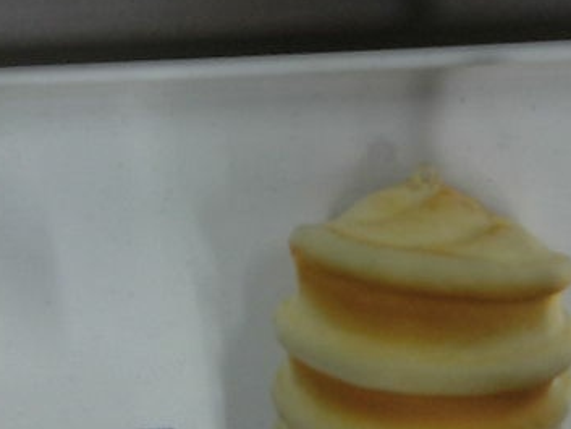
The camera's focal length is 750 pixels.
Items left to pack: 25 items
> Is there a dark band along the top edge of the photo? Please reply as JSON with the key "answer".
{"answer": "yes"}
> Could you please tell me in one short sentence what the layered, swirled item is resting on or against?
It is against a pale, whitish surface that looks like a tray.
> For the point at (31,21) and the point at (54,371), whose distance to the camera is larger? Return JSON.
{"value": "point at (54,371)"}
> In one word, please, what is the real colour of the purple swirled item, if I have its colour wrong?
Yellow
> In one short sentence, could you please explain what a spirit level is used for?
A spirit level is used to check whether a surface is perfectly horizontal or vertical.
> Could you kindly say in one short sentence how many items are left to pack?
There are 25 items left to pack.
